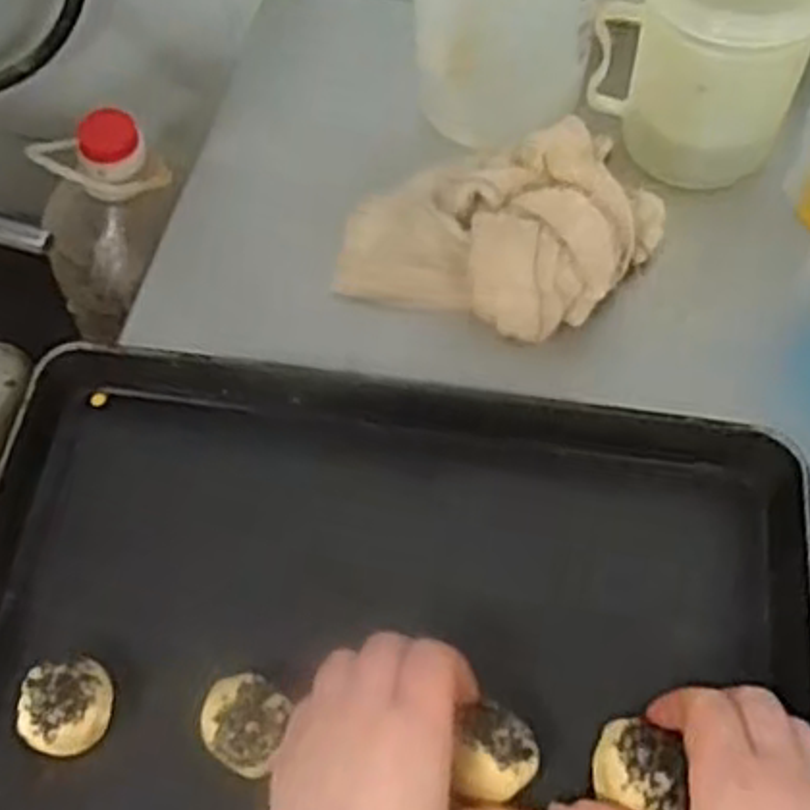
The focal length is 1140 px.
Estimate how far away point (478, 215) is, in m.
0.635
